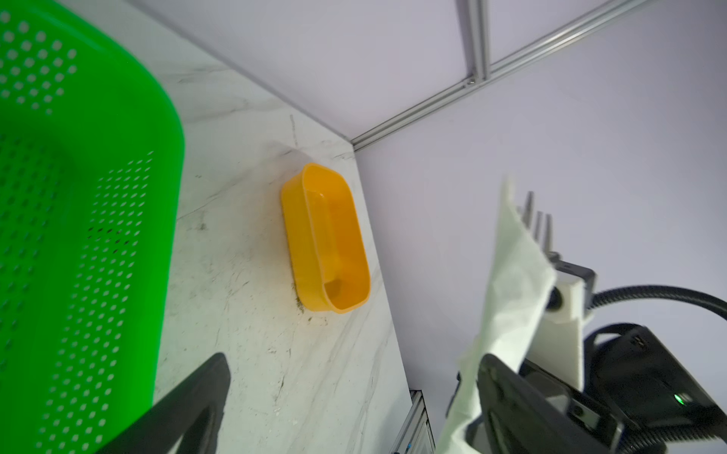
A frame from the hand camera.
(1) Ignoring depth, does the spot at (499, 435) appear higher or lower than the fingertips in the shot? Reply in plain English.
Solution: In the shot, the spot at (499, 435) appears lower than the fingertips.
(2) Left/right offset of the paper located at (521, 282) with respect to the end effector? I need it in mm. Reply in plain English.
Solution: 83 millimetres right, roughly.
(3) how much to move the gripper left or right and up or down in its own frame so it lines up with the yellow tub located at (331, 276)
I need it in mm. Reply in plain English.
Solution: Shift 45 millimetres left and 233 millimetres down.
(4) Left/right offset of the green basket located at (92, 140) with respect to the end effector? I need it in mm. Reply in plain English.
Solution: 225 millimetres left, roughly.
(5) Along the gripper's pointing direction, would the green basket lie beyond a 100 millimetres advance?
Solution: Yes
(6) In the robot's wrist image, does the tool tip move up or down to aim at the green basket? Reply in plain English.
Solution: Up, as the camera sees it.
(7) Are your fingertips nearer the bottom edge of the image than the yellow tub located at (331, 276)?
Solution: Yes.
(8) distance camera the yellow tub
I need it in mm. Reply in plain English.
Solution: The yellow tub sits about 516 millimetres away.
